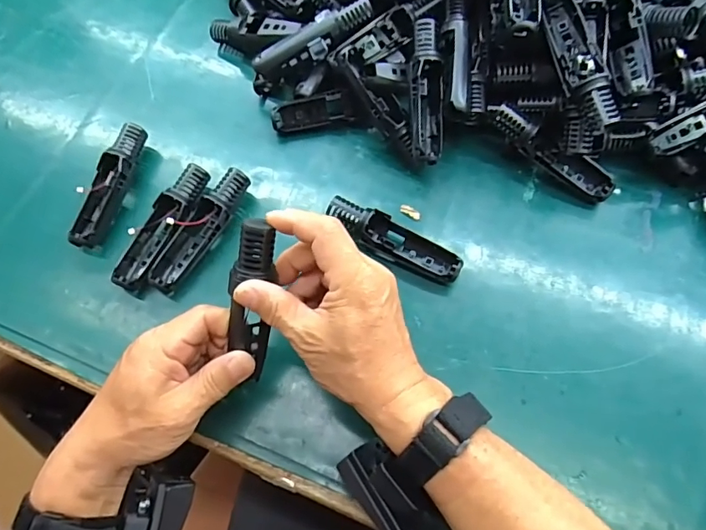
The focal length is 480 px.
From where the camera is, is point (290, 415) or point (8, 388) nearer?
point (290, 415)

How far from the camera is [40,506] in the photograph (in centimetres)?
29.3

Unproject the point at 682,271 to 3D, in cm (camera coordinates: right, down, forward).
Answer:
(27.8, 0.6, 40.5)

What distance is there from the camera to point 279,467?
356 mm

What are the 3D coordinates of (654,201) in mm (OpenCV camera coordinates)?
(271, -57, 432)

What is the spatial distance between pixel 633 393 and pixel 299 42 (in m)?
0.410

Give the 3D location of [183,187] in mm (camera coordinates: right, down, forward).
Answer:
(-148, -67, 425)

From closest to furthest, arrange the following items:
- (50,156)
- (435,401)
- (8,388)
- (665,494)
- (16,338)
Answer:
(435,401) < (665,494) < (16,338) < (50,156) < (8,388)

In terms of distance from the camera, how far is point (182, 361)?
1.067 ft

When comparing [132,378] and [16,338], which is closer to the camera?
[132,378]

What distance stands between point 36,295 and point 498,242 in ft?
1.307

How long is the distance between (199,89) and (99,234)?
19.1 centimetres

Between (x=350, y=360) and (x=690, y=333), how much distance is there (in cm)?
28.5

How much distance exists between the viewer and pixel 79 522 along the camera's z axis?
0.300 m

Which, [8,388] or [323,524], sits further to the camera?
[8,388]

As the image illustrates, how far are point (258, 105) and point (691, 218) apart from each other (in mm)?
428

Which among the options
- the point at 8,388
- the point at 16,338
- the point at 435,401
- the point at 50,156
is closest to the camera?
the point at 435,401

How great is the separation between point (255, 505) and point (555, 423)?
0.336m

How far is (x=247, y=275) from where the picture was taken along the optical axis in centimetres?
32.0

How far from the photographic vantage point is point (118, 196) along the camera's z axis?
43.5 cm

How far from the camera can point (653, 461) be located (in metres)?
0.347

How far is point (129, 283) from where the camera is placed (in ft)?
1.328

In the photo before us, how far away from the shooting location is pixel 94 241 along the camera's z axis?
0.423m
